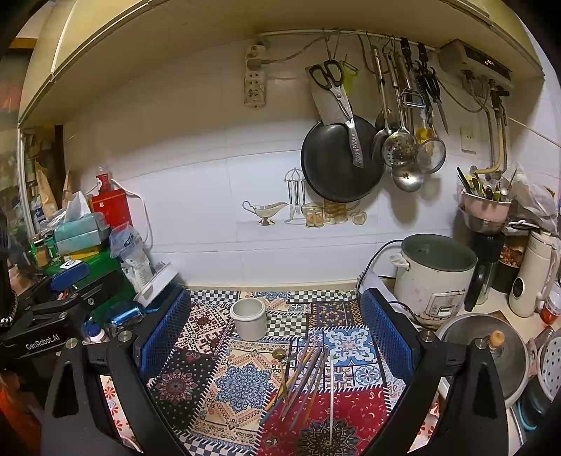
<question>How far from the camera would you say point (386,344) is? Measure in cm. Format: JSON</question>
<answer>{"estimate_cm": 7.8}</answer>
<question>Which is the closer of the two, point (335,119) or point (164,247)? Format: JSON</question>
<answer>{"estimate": "point (335,119)"}</answer>
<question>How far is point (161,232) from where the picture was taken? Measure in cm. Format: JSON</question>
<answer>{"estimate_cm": 70.6}</answer>
